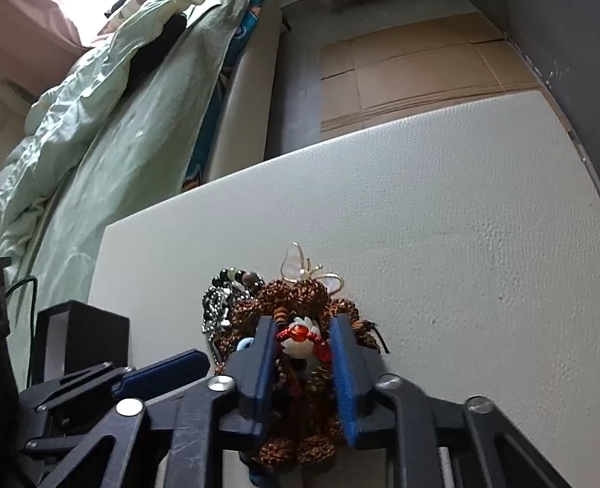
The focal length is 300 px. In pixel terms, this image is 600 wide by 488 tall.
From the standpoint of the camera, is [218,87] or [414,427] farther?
[218,87]

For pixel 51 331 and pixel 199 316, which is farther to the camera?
pixel 51 331

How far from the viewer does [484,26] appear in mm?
706

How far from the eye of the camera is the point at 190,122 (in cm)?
48.9

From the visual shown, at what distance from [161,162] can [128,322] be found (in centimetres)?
28.0

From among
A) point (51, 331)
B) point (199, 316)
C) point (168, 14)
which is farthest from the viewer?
point (168, 14)

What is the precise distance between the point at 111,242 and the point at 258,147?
498 millimetres

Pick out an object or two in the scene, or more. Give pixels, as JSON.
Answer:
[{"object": "brown-bead bracelet", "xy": [297, 426]}]

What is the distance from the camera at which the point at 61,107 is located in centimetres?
78.7

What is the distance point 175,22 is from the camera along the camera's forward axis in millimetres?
535

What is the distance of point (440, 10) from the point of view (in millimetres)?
832

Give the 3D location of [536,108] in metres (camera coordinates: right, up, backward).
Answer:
(0.140, 0.081, -0.126)

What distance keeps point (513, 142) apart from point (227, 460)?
23.9cm

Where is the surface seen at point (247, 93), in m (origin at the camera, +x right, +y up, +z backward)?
(-0.134, 0.388, -0.709)

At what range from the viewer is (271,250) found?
0.594 ft

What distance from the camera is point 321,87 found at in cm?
91.4

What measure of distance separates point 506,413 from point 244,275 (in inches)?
6.00

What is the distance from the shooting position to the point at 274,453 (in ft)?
0.330
